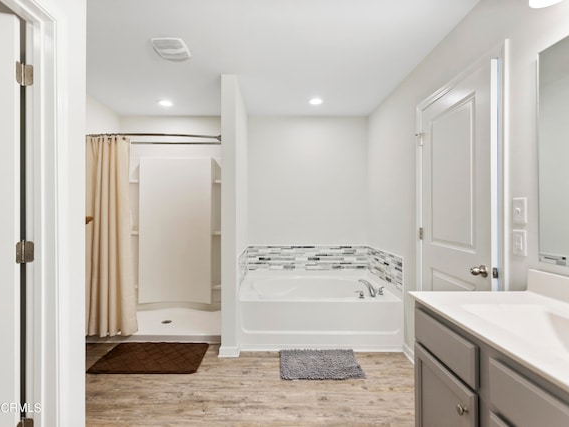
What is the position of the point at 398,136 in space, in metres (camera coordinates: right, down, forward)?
(1.04, -0.70, 2.90)

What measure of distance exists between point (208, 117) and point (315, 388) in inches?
126

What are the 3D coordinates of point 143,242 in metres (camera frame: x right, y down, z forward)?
(-1.69, 0.35, 3.69)

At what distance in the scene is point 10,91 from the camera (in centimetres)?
116

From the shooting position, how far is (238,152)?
9.40ft

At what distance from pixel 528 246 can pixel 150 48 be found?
259 cm

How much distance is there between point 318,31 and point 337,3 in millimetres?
275

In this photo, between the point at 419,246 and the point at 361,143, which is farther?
the point at 361,143

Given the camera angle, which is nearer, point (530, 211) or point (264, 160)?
point (530, 211)

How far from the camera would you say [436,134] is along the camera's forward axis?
6.98 ft

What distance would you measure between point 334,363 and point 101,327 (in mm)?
2080

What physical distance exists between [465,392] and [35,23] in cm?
201

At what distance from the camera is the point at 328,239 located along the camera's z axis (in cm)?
382

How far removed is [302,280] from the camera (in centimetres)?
358

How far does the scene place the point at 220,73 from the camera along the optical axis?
8.72ft

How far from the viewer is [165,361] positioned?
253cm

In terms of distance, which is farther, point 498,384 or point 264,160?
point 264,160

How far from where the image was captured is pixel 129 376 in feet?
7.57

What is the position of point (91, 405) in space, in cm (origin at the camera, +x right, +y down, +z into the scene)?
(-123, 122, 195)

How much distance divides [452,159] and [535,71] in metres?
0.62

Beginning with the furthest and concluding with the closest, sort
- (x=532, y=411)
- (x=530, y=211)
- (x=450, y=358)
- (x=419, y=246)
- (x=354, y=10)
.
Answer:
(x=419, y=246)
(x=354, y=10)
(x=530, y=211)
(x=450, y=358)
(x=532, y=411)

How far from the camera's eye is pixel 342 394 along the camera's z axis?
211 centimetres

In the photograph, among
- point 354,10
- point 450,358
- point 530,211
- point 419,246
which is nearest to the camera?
point 450,358
